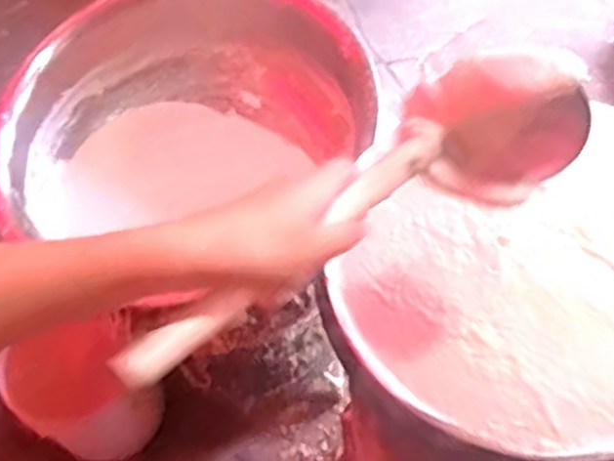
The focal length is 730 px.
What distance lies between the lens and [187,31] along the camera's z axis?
3.701 feet

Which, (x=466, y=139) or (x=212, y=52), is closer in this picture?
(x=466, y=139)

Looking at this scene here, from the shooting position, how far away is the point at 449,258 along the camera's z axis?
663 mm

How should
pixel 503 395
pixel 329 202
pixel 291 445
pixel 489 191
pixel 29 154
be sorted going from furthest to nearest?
pixel 291 445
pixel 29 154
pixel 503 395
pixel 489 191
pixel 329 202

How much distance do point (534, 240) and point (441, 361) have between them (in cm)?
14.4

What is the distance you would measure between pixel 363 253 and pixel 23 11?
188.3cm

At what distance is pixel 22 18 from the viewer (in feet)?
7.130

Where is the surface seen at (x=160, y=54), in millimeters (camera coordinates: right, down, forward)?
(-229, -276, 1141)

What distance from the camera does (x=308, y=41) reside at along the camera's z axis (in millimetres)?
1115

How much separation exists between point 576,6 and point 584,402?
1698 millimetres

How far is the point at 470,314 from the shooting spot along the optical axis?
0.636 metres

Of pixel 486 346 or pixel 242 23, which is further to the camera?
pixel 242 23

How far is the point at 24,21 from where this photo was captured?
217.0 cm

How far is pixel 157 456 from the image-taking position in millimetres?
1434

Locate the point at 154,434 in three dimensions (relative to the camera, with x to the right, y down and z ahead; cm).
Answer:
(-30.1, 40.2, 144.0)

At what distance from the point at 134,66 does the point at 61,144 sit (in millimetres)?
165

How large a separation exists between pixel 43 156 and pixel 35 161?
22mm

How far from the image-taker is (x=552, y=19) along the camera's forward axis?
2023 mm

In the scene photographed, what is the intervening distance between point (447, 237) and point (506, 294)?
7.3 centimetres

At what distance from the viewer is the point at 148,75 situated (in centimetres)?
115.4

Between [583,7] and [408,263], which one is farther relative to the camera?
[583,7]

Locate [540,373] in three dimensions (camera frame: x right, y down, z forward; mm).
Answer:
(190, 117, 602)

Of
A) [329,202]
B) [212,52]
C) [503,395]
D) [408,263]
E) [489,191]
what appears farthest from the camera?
[212,52]
